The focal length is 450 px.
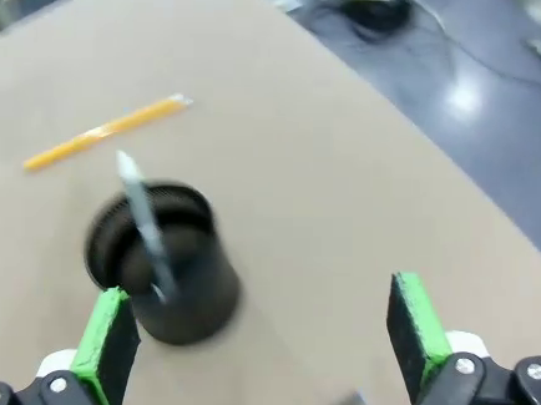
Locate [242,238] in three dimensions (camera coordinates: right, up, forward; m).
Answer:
(-0.022, -0.029, 0.361)

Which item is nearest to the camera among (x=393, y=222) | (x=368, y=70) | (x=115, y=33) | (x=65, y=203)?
(x=393, y=222)

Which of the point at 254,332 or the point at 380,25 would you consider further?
the point at 380,25

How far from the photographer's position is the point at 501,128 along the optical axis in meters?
1.510

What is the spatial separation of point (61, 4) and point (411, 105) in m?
1.290

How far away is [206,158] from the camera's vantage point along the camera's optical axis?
0.408 meters

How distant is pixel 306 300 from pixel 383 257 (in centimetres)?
6.9

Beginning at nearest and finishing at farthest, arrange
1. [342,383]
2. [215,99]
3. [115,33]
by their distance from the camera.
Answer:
[342,383] → [215,99] → [115,33]

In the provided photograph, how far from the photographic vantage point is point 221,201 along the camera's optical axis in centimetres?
38.1

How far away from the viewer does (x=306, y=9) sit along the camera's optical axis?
1895mm

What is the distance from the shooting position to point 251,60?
480 millimetres

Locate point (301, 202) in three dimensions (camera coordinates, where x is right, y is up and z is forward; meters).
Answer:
(0.025, 0.000, 0.373)

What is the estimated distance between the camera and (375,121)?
416mm

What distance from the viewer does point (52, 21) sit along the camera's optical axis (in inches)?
23.18

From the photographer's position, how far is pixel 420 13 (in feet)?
6.211

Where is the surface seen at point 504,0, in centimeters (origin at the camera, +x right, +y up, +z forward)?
(120.4, 101.5, 193.6)

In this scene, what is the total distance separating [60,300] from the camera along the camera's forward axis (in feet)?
1.119

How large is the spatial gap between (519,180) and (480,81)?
0.475m

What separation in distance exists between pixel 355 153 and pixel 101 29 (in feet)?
1.287

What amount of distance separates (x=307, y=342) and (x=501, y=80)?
5.662ft

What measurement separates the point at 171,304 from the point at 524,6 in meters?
2.389

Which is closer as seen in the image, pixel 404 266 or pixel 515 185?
pixel 404 266
